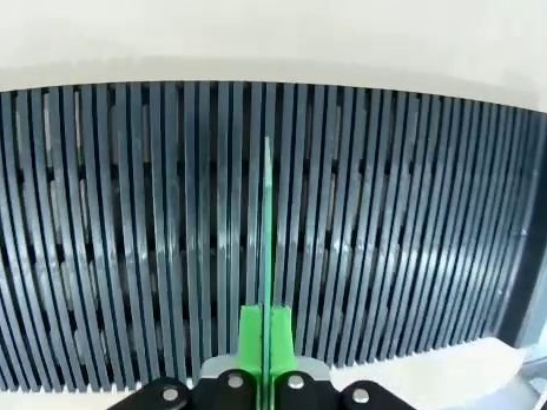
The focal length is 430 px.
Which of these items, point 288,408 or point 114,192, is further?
point 114,192

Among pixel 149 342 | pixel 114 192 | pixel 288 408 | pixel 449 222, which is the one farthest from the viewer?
pixel 449 222

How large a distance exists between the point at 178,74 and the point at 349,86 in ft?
0.285

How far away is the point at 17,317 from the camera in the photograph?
20.0cm

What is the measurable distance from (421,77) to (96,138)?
0.188 metres

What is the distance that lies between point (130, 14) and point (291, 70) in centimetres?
9.0

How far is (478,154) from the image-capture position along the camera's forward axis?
0.790 feet

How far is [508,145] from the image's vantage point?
0.245 meters

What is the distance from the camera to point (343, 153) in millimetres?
218

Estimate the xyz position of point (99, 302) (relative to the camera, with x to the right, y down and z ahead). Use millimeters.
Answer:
(-95, 53, 213)

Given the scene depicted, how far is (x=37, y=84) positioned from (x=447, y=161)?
9.12 inches

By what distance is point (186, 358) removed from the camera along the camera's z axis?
0.236 m

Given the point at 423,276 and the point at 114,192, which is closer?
the point at 114,192

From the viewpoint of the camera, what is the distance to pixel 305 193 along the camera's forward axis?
0.223 meters

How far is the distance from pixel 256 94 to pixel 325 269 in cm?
10.7

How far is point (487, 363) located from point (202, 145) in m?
0.331

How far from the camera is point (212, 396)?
0.099m

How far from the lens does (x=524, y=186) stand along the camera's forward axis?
25.8 centimetres

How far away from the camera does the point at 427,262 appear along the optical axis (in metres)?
0.255

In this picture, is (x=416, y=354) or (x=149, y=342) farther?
(x=416, y=354)

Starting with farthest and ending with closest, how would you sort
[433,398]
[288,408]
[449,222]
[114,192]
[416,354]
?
1. [433,398]
2. [416,354]
3. [449,222]
4. [114,192]
5. [288,408]

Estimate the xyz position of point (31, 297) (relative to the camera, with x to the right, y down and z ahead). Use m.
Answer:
(-0.130, 0.049, 0.198)

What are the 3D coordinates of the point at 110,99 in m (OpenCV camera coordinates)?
(-0.076, -0.050, 0.184)
